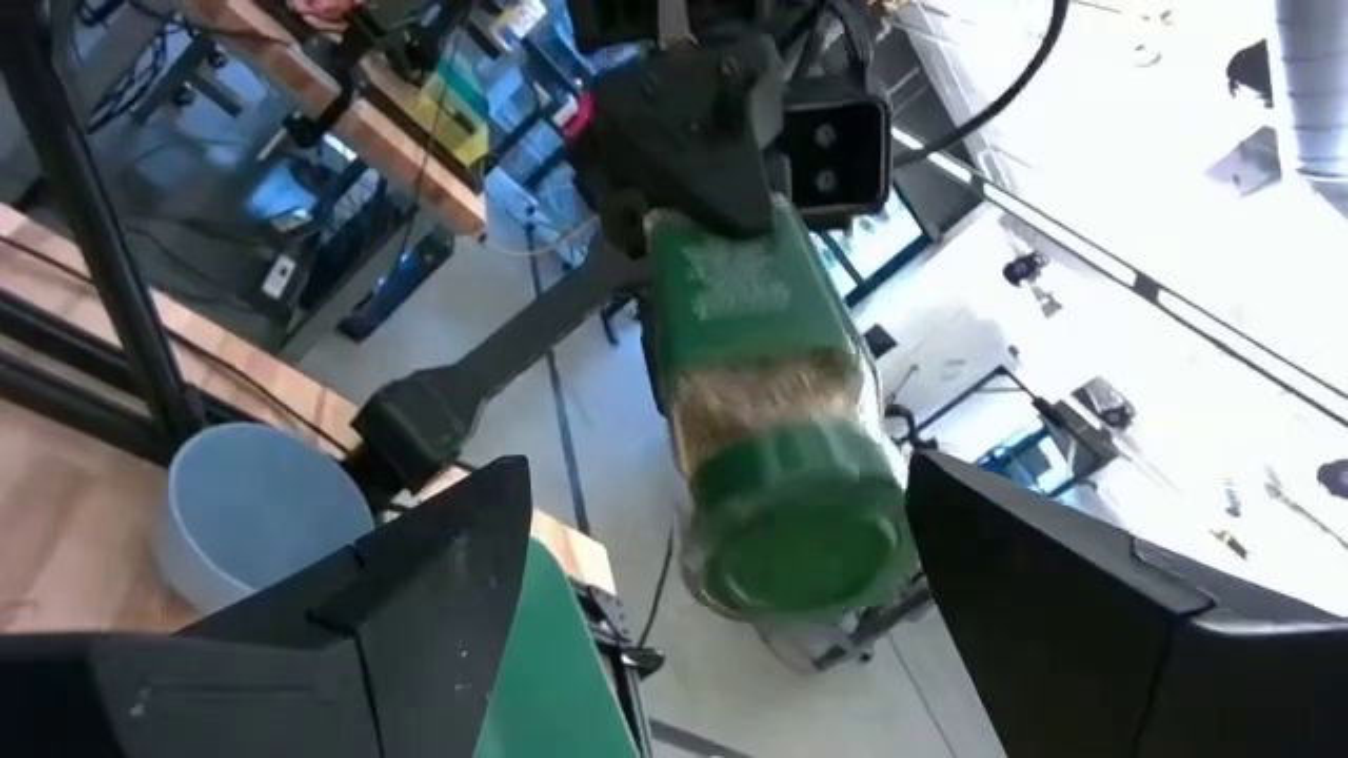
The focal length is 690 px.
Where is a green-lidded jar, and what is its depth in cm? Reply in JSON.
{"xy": [797, 544], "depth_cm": 12.1}
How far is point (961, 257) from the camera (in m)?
4.795
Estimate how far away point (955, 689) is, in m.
5.041
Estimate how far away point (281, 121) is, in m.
2.549
